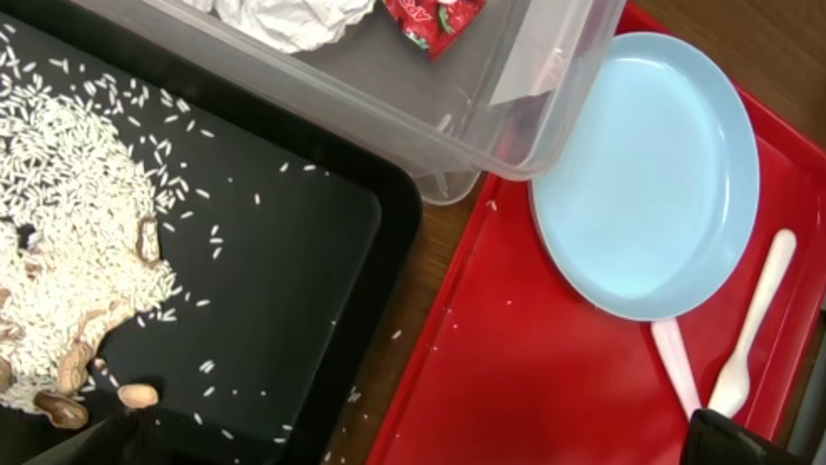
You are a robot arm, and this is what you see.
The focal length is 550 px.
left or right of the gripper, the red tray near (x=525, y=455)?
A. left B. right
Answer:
B. right
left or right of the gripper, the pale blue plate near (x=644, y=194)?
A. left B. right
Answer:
B. right
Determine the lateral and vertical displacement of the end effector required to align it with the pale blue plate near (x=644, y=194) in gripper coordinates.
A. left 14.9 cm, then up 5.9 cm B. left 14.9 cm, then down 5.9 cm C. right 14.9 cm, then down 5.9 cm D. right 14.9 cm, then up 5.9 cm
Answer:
C. right 14.9 cm, then down 5.9 cm
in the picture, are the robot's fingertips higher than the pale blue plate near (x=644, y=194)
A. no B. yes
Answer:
A. no
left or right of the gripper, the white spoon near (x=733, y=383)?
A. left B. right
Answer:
B. right
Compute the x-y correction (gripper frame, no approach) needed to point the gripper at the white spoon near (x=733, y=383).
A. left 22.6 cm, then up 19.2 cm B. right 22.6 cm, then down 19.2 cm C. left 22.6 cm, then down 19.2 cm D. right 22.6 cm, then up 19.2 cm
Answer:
B. right 22.6 cm, then down 19.2 cm
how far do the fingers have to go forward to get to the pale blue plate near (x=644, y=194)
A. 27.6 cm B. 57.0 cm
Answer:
A. 27.6 cm
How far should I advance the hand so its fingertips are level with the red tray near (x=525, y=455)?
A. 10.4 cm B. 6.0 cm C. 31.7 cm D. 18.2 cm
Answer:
D. 18.2 cm
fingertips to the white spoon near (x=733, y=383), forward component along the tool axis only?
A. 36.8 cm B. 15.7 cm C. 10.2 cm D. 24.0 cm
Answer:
D. 24.0 cm
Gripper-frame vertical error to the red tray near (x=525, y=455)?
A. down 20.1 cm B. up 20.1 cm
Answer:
A. down 20.1 cm
